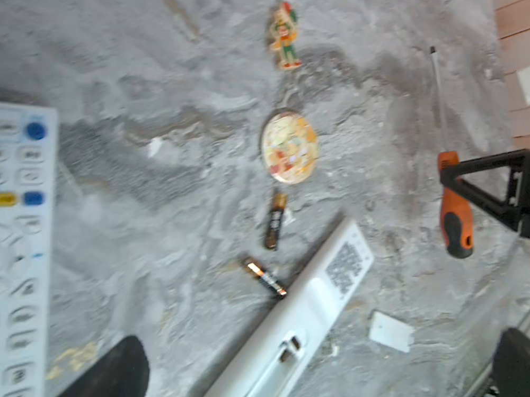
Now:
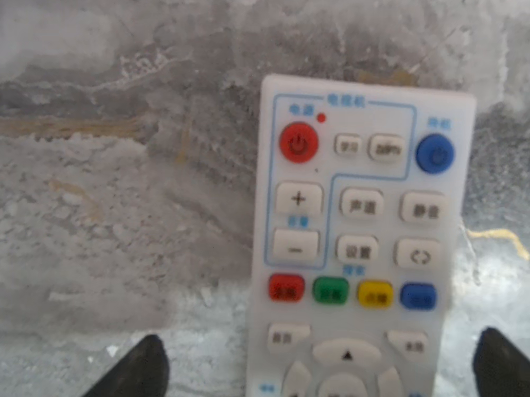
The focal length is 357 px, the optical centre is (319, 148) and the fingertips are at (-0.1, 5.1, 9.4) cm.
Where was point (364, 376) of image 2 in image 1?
[1, 244]
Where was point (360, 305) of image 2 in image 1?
out of view
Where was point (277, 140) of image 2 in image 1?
out of view
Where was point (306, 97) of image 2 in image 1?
out of view
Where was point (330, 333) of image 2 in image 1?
out of view
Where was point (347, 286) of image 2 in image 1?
out of view
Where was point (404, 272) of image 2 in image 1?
[23, 186]
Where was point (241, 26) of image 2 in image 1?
out of view
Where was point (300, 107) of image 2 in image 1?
out of view
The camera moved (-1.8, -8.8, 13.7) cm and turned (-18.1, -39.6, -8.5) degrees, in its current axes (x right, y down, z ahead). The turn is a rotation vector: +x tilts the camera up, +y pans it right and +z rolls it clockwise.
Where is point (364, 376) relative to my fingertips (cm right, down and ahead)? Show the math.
Same point in image 1: (1, 244)
Lens distortion: small
Corrected for the turn = (1, 244) rotated by (18.1, 39.6, 8.5) degrees = (308, 96)
Disparity in y = 96 - 376 = -280 px
Pixels from centre = 96 - 148 = -52 px
Depth = (focal length * move down - pixels from centre * move ahead) / disparity = (357 * (-8.8) - (-52) * 13.7) / (-280) = (-3141.6 - (-712.4)) / (-280) = -2429.2 / (-280) = 8.7 cm
Right of the camera ≈ 1.1 cm
Down from the camera ≈ 5.2 cm
From the fingertips = (right, down, depth) - fingertips = (1.1, 5.2, 8.7) - (-0.1, 5.1, 9.4) = (1.2, 0.1, -0.7) cm
Between the fingers? yes
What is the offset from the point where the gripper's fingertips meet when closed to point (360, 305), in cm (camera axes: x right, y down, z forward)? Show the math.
Same point in image 1: out of view, so can't triangulate
Depth by eye ≈ 8.4 cm
Right of the camera ≈ 1.0 cm
Down from the camera ≈ 3.5 cm
From the fingertips = (right, down, depth) - fingertips = (1.0, 3.5, 8.4) - (-0.1, 5.1, 9.4) = (1.1, -1.6, -1.0) cm
Between the fingers? no
